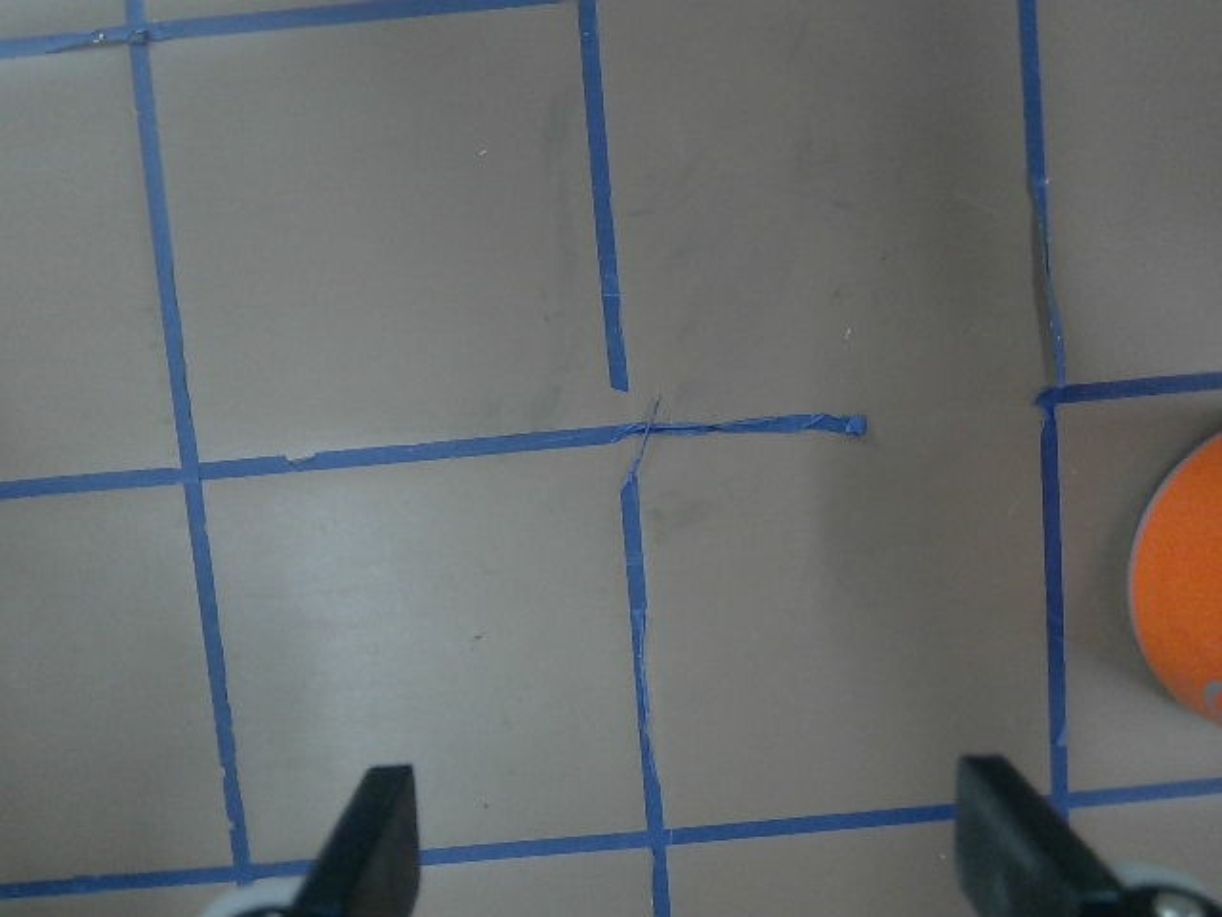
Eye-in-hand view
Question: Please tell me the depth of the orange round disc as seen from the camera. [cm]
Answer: Approx. 45.1cm.

